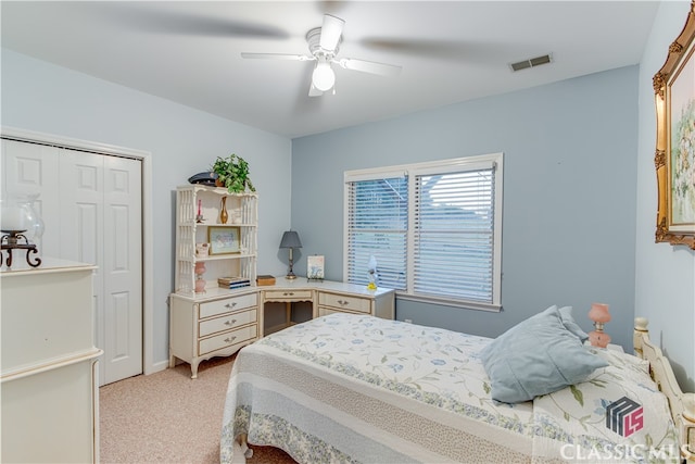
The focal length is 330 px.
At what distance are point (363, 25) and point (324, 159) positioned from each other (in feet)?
7.49

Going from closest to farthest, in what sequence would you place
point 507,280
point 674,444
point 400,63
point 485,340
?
point 674,444 → point 485,340 → point 400,63 → point 507,280

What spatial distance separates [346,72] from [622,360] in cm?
250

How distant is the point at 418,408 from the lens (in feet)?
4.64

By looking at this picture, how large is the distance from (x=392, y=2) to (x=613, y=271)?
251 centimetres

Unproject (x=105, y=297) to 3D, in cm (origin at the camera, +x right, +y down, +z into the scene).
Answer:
(-211, 57, 284)

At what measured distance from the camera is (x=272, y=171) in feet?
13.9

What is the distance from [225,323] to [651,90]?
3761 mm

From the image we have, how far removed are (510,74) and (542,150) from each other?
2.30 feet

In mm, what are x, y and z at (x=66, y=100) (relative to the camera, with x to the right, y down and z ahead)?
(-2215, -1037, 2568)

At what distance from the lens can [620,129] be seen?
98.2 inches

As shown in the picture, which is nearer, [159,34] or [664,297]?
[664,297]

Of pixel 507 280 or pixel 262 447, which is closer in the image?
pixel 262 447

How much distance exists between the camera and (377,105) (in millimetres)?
3287

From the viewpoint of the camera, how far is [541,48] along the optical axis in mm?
2230

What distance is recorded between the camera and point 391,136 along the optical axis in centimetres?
367

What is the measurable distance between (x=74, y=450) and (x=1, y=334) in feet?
1.99

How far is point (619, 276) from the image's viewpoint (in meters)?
2.51

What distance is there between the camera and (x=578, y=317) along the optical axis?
2.67m

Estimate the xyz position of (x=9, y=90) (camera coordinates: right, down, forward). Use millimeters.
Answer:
(-2391, -998, 2301)

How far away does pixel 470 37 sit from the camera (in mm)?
2092

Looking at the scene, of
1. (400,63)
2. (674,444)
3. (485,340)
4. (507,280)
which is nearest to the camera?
(674,444)

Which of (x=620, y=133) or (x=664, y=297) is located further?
(x=620, y=133)
